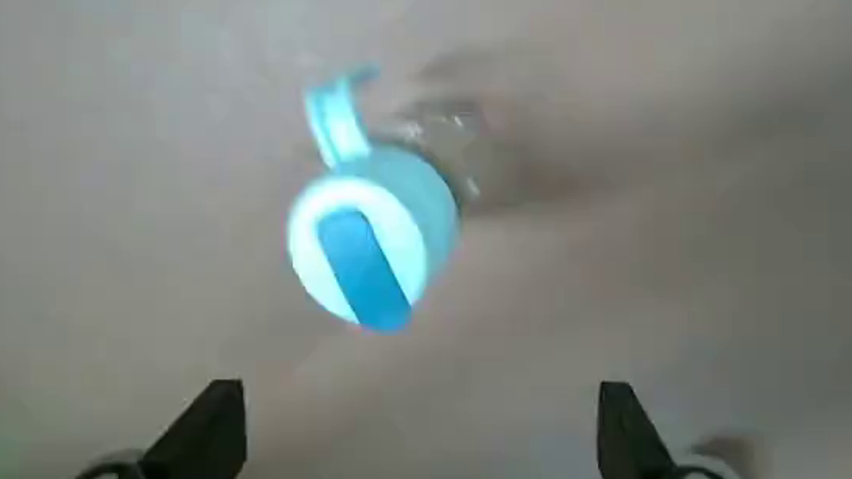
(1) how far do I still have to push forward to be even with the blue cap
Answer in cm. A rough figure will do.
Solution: About 8 cm, forward only.
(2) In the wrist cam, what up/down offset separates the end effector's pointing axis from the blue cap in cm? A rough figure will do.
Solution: Looks like 3 cm up.
